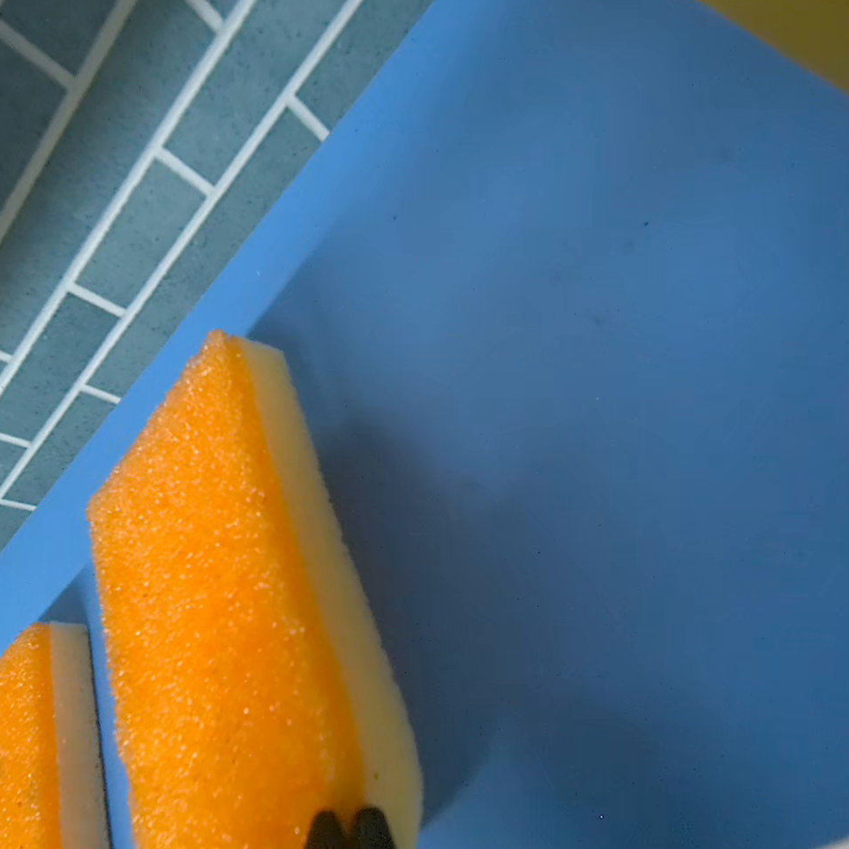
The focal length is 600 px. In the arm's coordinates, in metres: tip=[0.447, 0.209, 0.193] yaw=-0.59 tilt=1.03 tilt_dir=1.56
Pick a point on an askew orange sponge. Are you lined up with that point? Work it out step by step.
Askew orange sponge: at (259, 708)
Spot straight below the gripper: (447, 817)
Gap right in the image: about -0.013 m
Gap up in the image: about 0.019 m
Image right, in the arm's axes = (cos(yaw), sin(yaw)) = (cos(-0.59), sin(-0.59)) = (0.831, -0.556)
Image up, in the arm's axes = (-sin(yaw), cos(yaw)) = (0.556, 0.831)
Move = gap right * image right + gap up * image up = -0.013 * (0.831, -0.556) + 0.019 * (0.556, 0.831) = (0.000, 0.023) m
Goal = tip + move = (0.447, 0.209) + (0.000, 0.023) = (0.447, 0.232) m
Distance to move = sqrt(0.000^2 + 0.023^2) = 0.023 m
Lined up (within 0.02 m)? 0.023 >= 0.02, so no
